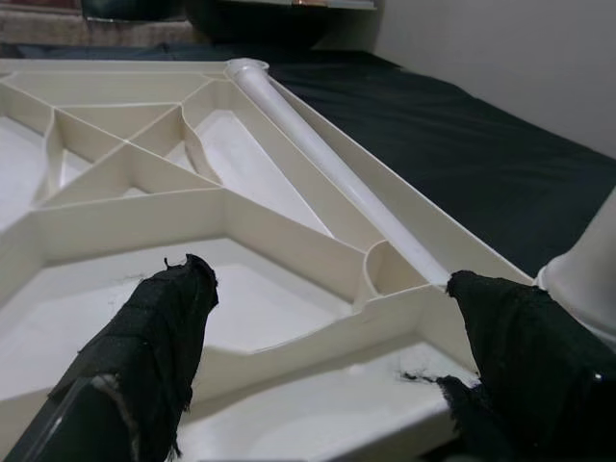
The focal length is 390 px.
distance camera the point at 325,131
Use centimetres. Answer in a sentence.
By my estimate, the point at 325,131 is 33.5 cm from the camera.

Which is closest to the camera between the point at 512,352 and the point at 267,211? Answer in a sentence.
Looking at the point at 512,352 and the point at 267,211, the camera sits closer to the point at 512,352.

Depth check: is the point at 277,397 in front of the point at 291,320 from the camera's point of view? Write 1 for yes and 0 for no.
1

